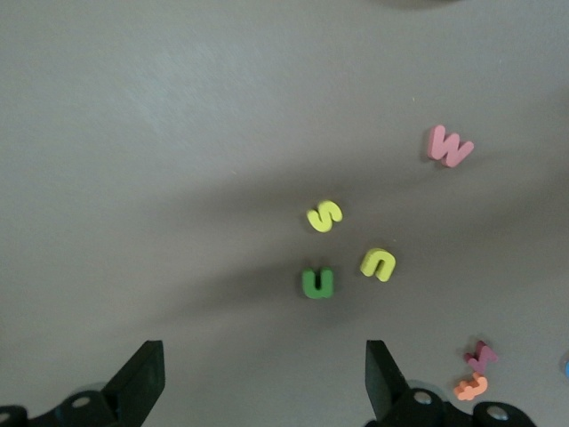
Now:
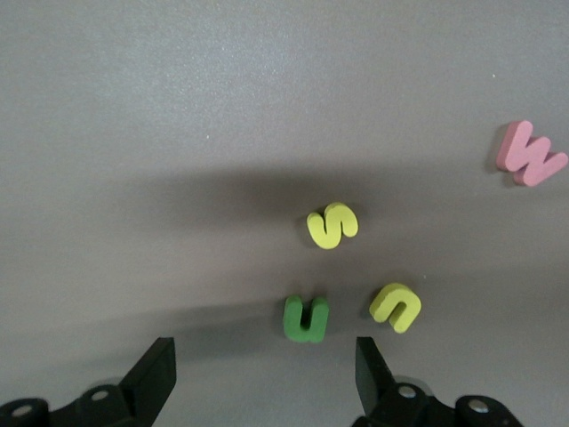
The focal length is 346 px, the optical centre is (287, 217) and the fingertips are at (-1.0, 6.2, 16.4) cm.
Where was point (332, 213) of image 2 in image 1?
[323, 208]
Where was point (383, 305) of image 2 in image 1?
[369, 264]
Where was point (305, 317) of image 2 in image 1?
[317, 282]
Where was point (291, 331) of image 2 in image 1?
[309, 292]
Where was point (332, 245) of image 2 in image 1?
[327, 229]
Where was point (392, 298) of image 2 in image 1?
[374, 258]
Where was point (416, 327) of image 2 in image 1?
[395, 276]
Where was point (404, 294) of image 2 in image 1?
[382, 254]
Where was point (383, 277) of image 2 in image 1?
[366, 244]
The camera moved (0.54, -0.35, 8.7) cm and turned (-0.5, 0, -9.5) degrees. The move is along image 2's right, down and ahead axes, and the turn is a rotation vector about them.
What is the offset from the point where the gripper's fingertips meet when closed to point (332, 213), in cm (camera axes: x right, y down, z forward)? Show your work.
In image 1: (323, 208)
Lens distortion: small
Corrected for the turn = (323, 208) rotated by (0.5, 0, 9.5) degrees = (324, 211)
Parallax in x = 324 - 332 = -8 px, too small to triangulate
Estimated depth ≈ 17.3 cm
Right of the camera = (x - centre x) · depth / focal length = (332 - 287) · 17.3 / 346 = 2.2 cm
Down from the camera = (y - centre y) · depth / focal length = (213 - 217) · 17.3 / 346 = -0.2 cm
Offset = (right, down, depth) - fingertips = (2.2, -0.2, 17.3) - (-1.0, 6.2, 16.4) = (3.2, -6.4, 0.9) cm
If I closed now, would that point be between the fingertips? no
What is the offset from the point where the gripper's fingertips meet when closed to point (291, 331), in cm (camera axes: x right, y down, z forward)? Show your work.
In image 1: (309, 292)
Lens distortion: small
Corrected for the turn = (309, 292) rotated by (0.5, 0, 9.5) degrees = (297, 291)
Parallax in y = 291 - 331 = -40 px
Pixels from centre = 291 - 217 = 74 px
Depth = (focal length · move down - pixels from centre · move ahead) / parallax = (346 · (-0.35) - 74 · 8.7) / (-40) = (-121.1 - 643.8) / (-40) = -764.9 / (-40) = 19.1 cm
Right of the camera = (x - centre x) · depth / focal length = (291 - 287) · 19.1 / 346 = 0.2 cm
Down from the camera = (y - centre y) · depth / focal length = (331 - 217) · 19.1 / 346 = 6.3 cm
Offset = (right, down, depth) - fingertips = (0.2, 6.3, 19.1) - (-1.0, 6.2, 16.4) = (1.2, 0.1, 2.7) cm
If I closed now, would that point be between the fingertips? no
